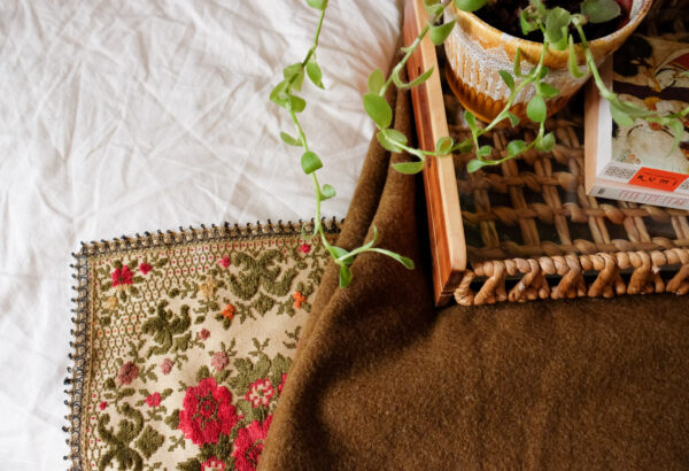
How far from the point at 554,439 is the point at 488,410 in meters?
0.07

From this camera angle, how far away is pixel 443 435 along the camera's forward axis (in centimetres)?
47

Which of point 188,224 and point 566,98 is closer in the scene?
point 566,98

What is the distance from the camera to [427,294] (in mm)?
542

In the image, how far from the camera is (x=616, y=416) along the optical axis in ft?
1.54

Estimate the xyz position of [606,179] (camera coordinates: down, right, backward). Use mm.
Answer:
(-57, 268, -496)

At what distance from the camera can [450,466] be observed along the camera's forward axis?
0.46m

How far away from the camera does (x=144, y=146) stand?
666 mm

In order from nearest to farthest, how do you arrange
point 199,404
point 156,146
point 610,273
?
point 610,273, point 199,404, point 156,146

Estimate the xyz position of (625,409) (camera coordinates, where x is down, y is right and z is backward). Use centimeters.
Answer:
(17, 27, -47)

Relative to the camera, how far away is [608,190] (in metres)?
0.51

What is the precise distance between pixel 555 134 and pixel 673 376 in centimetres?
28

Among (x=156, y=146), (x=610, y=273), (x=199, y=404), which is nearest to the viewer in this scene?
(x=610, y=273)

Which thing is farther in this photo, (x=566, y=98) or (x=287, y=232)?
(x=287, y=232)

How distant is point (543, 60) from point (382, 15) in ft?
1.26

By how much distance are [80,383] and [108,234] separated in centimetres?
18

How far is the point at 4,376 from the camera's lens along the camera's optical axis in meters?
0.57

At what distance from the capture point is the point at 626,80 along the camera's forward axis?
1.74 ft

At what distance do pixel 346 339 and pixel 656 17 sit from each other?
1.81 feet

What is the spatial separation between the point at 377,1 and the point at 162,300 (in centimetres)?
54

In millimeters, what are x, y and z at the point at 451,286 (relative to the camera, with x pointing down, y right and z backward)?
(51, 106, -481)

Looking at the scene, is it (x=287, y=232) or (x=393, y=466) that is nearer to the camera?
(x=393, y=466)

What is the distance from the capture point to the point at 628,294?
521mm
